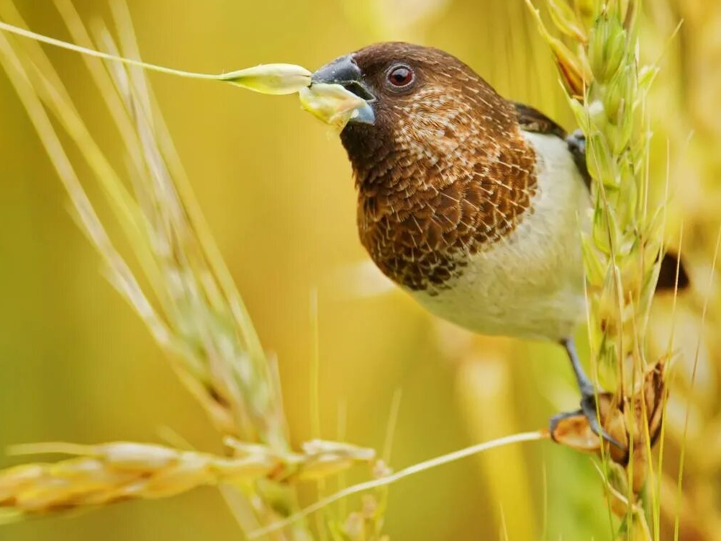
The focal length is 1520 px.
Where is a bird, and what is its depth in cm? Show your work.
Location: (470, 199)
Endpoints: (361, 48), (624, 455)
Size in the image = √((624 - 361)² + (455 - 48)²) = 485 px
Physical size ≈ 8.5 cm
Distance from the camera = focal length × physical size / size in the image = 1520 × 8.5 / 485 = 26.6 cm
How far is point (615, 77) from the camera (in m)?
0.22
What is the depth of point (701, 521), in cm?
30.6
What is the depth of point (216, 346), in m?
0.27
